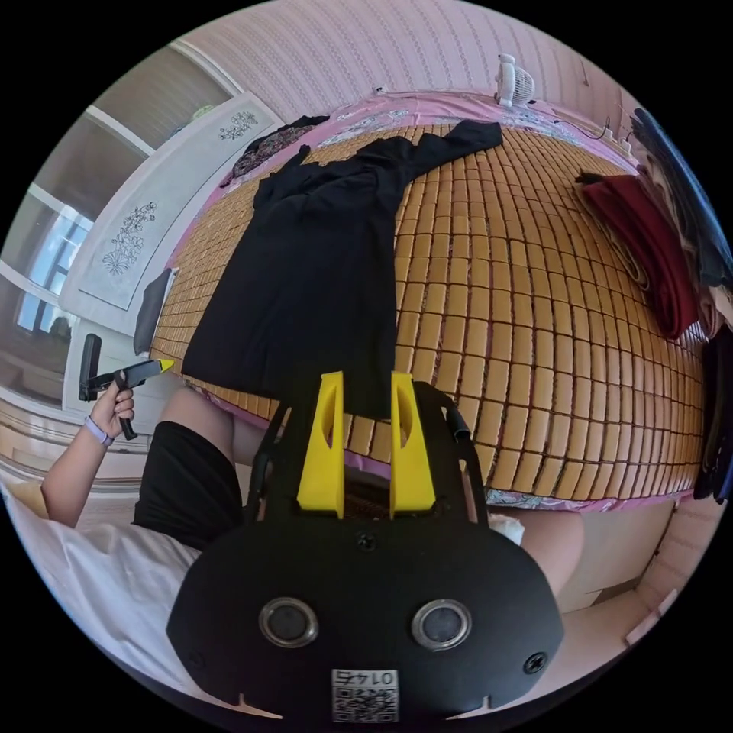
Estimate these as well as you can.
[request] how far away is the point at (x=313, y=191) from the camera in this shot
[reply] 20.6 inches.
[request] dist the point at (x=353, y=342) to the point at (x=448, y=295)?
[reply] 7.0 inches.
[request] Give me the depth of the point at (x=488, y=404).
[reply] 10.5 inches.
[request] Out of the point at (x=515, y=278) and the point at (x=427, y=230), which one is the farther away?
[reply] The point at (x=427, y=230).
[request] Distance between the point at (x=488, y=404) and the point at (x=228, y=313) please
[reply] 25.1 inches.
